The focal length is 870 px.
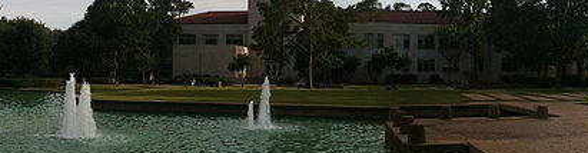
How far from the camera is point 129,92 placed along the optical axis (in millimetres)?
51670

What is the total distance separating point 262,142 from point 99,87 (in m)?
37.9

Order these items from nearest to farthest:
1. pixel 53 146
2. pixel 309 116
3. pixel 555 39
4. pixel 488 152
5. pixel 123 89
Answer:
pixel 488 152, pixel 53 146, pixel 309 116, pixel 123 89, pixel 555 39

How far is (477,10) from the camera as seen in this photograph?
83.3 meters

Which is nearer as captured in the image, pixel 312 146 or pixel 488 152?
pixel 488 152

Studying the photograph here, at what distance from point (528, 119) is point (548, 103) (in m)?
11.6

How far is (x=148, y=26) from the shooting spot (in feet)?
256

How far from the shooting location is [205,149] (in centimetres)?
2241

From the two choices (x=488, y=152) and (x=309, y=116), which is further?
(x=309, y=116)

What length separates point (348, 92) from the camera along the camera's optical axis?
168 ft

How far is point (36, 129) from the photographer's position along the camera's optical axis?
26.9 m

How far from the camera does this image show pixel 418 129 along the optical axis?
19499 millimetres

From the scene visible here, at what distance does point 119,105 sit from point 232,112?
6.01 m

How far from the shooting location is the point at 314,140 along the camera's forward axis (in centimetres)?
2572

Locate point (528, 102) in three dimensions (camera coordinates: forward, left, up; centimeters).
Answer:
(4038, -990, -107)

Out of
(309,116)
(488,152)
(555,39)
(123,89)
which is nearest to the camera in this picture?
(488,152)

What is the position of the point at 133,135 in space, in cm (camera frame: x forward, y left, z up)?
(2596, 479, -178)

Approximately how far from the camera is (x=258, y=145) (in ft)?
78.7

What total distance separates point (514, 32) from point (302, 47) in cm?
1675

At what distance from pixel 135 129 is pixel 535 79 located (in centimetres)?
5840

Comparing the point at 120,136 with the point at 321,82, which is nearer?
the point at 120,136

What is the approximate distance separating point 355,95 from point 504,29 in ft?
99.6

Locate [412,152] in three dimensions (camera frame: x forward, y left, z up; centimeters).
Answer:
(1930, -243, -159)
